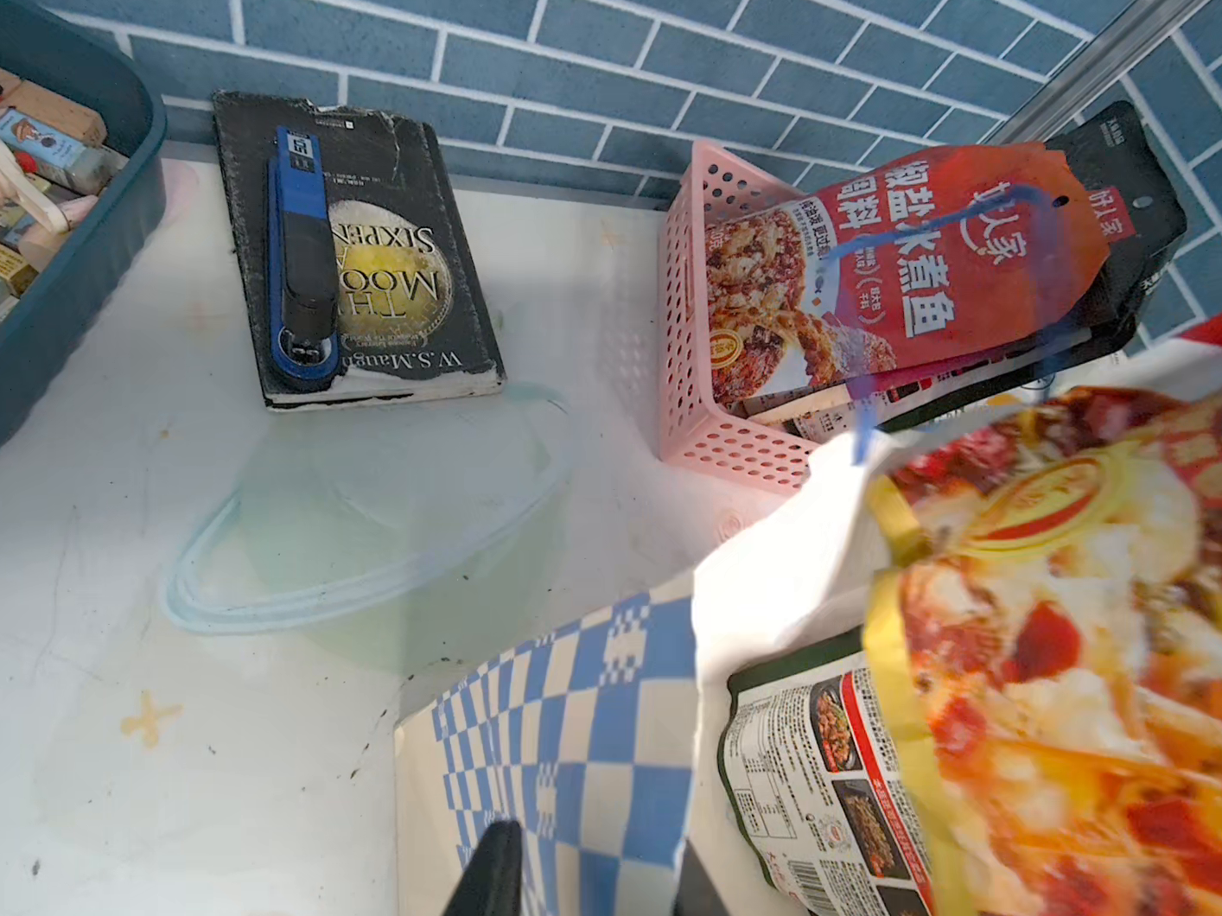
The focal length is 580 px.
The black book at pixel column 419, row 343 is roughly 0.149 meters across.
